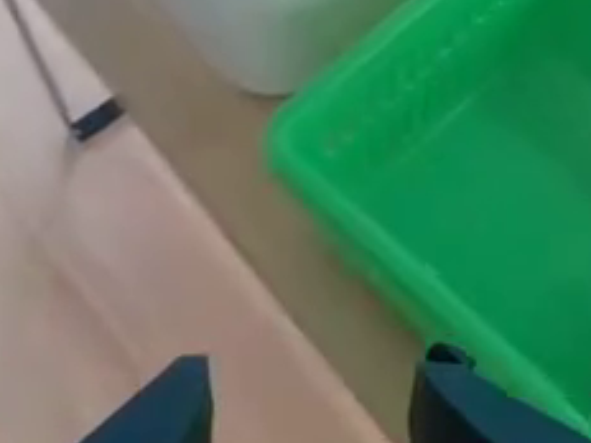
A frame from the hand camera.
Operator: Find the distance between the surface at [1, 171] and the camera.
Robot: That's 41.3 cm.
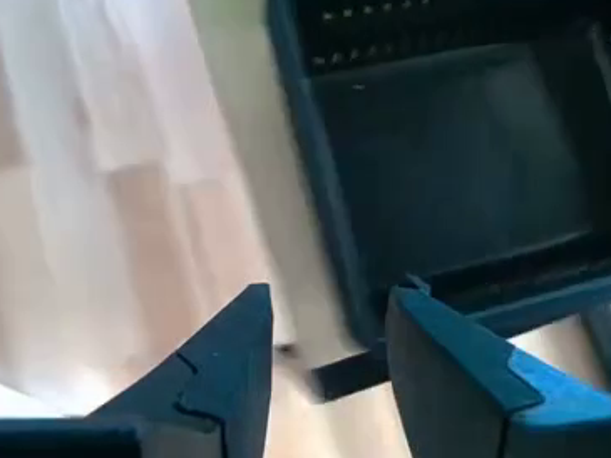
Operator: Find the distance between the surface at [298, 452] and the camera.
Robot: That's 33.9 cm.
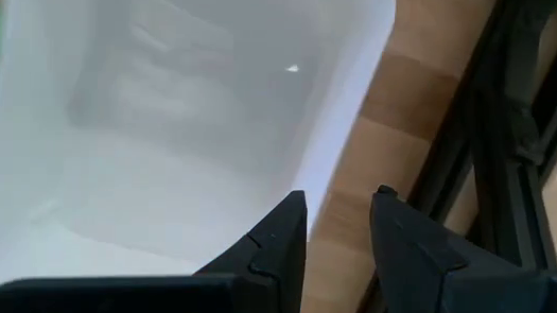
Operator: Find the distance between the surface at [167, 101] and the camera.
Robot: That's 20.3 cm.
